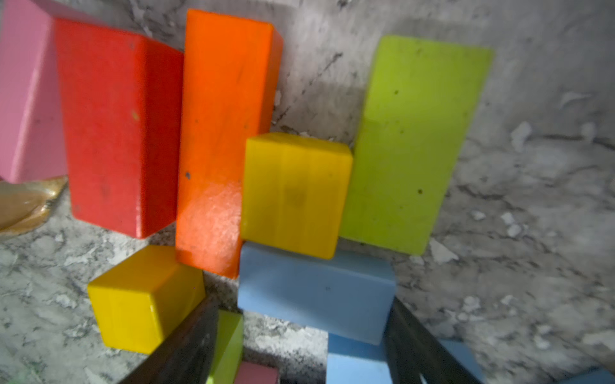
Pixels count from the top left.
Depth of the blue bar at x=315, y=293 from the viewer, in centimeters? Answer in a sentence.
It's roughly 8.4 cm from the lens.

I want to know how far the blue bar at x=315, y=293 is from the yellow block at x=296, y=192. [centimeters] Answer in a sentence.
My estimate is 4.5 cm.

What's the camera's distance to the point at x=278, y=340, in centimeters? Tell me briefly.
11.4 cm.

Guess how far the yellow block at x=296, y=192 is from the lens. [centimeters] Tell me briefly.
About 6.0 cm.

